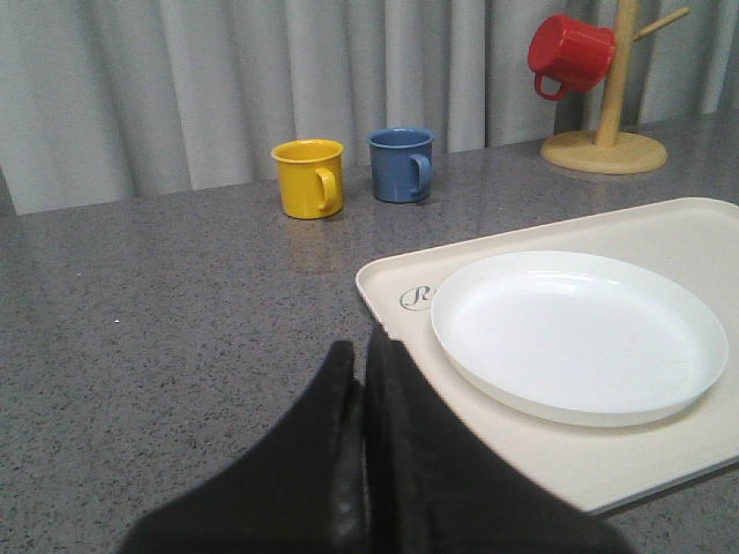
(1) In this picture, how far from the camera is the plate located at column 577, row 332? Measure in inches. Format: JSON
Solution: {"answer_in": 15.6}
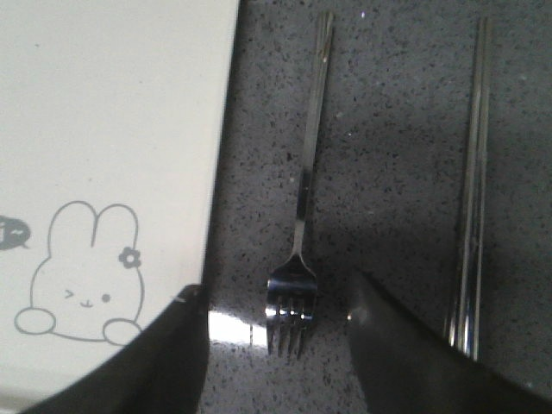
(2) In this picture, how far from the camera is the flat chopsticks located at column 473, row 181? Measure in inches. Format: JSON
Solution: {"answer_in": 8.8}
